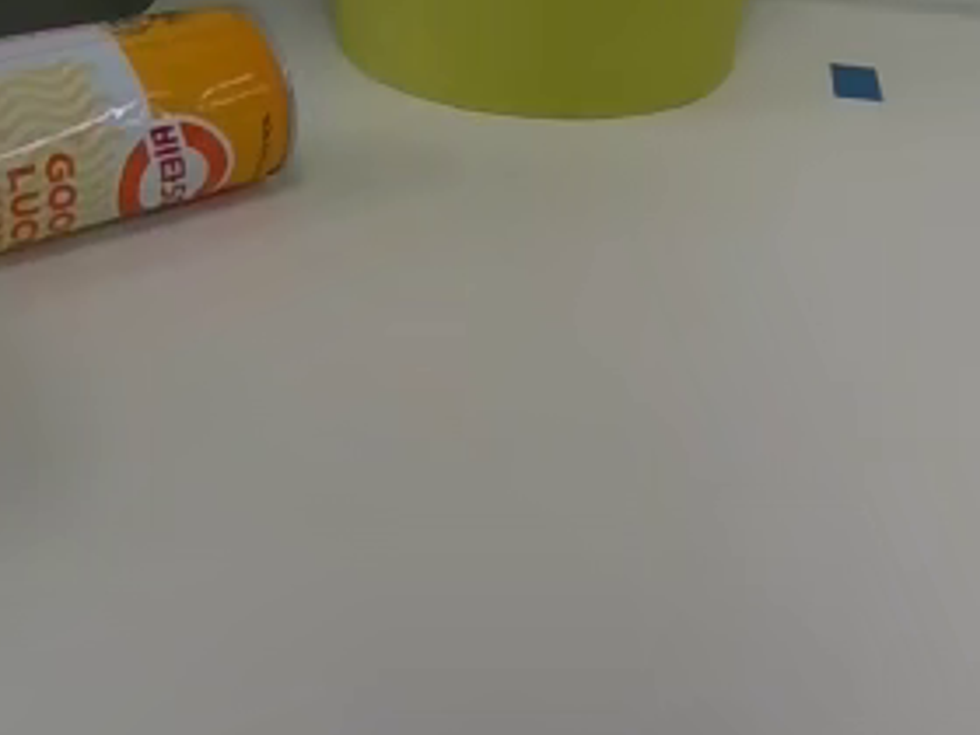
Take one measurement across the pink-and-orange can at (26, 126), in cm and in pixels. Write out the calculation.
Physical size ≈ 5.3 cm
Edges: (7, 44), (52, 238)
Size in the image = √((52 - 7)² + (238 - 44)²) = 199 px
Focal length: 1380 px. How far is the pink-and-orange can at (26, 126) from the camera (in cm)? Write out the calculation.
Distance = focal length · physical size / size in the image = 1380 · 5.3 / 199 = 36.8 cm
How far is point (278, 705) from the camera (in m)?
0.250
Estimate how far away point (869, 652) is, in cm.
27.5
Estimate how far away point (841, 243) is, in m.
0.424
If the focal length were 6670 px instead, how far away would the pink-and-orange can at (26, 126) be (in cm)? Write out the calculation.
Distance = focal length · physical size / size in the image = 6670 · 5.3 / 199 = 177.6 cm
